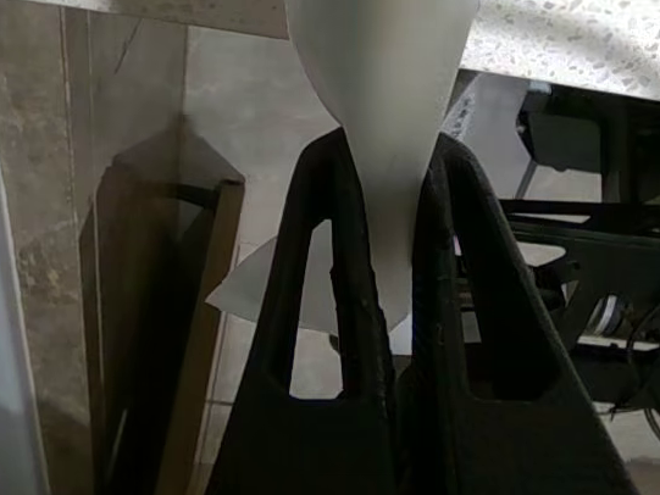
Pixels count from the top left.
Would the point at (x=275, y=120) be more than 300 cm from the camera in this shot? Return a boolean.
false
Judge whether the point at (x=264, y=73) lies more than 100 cm away from the camera. Return a boolean.
true
What's the range from the camera to the point at (x=89, y=168)?
69.7 cm
Let me know the depth of the point at (x=73, y=37).
58.1 cm
How far is the point at (x=214, y=107) from me, looking through this camera?
123.4 cm
